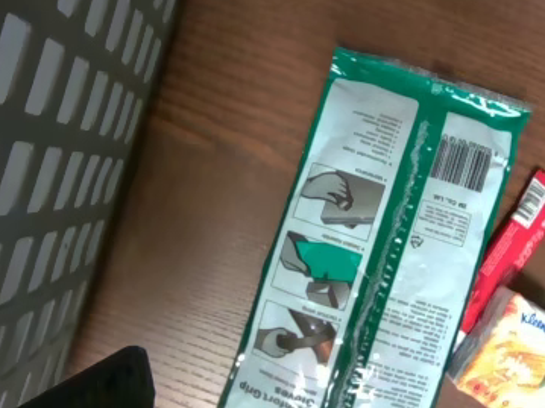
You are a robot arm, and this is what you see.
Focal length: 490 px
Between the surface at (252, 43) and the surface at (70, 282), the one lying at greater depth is the surface at (252, 43).
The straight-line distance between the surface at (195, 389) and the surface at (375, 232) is 0.16 m.
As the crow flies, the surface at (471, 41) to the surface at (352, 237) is 0.16 m.
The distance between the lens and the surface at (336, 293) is 0.32 m.
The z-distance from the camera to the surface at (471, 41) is 0.33 m.
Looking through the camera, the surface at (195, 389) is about 0.35 m away.
